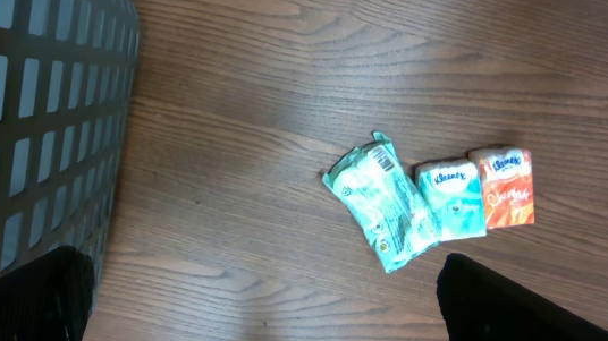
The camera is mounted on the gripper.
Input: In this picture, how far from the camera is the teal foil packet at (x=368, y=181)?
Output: 35.7 centimeters
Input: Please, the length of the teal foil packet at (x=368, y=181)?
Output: 11.6 centimeters
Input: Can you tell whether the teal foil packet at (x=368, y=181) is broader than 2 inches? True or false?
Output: true
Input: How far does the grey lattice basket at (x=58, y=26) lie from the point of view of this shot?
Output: 17.4 centimeters
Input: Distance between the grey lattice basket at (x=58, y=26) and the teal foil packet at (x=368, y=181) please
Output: 28.7 centimeters
